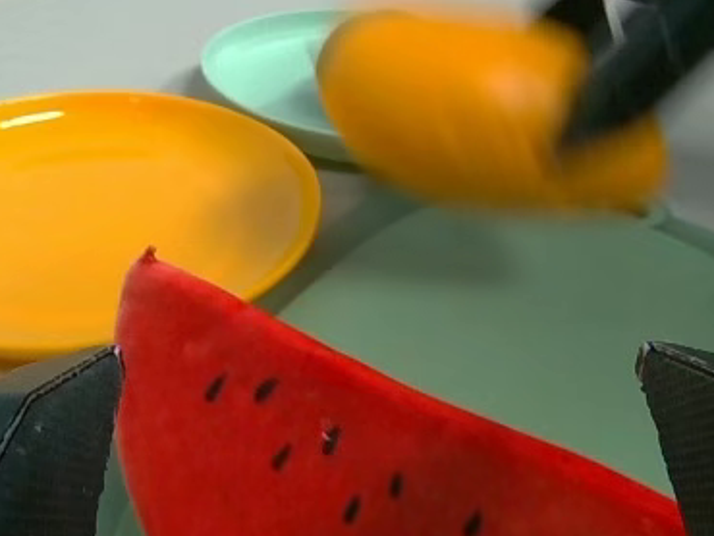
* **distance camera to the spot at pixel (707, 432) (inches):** 3.4
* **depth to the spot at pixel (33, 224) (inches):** 12.0
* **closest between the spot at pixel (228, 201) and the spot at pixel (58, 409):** spot at pixel (58, 409)
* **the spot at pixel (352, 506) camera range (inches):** 5.9
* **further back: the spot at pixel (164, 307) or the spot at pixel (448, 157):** spot at pixel (448, 157)
